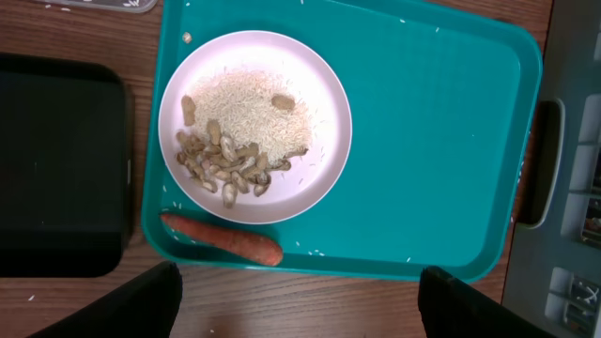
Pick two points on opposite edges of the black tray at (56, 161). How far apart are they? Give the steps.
Physical size ≈ 20.5 cm
Edge pixels: (65, 60), (65, 276)
Size in the image = 276 − 60 = 216 px
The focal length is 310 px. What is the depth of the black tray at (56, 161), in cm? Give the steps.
Distance = focal length × physical size / size in the image = 310 × 20.5 / 216 = 29.4 cm
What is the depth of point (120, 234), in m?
0.303
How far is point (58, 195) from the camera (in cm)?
29.1
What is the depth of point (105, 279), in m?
0.310
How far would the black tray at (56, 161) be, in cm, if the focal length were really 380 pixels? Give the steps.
Distance = focal length × physical size / size in the image = 380 × 20.5 / 216 = 36.1 cm
